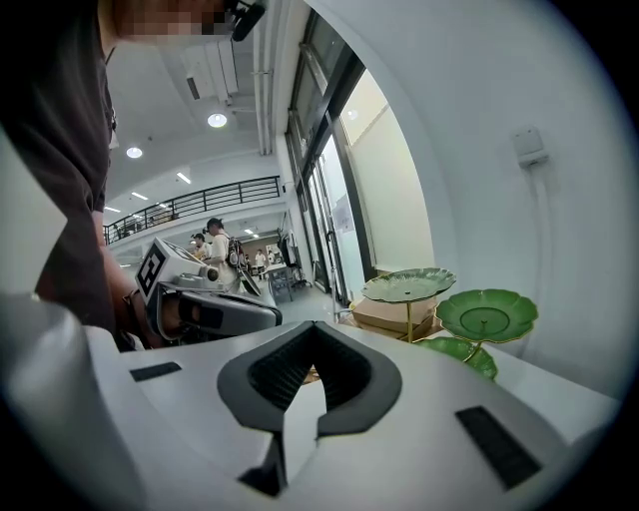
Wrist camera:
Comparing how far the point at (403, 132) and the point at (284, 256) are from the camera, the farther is the point at (284, 256).
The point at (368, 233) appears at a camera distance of 4.6ft.
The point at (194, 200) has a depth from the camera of 13.1ft.
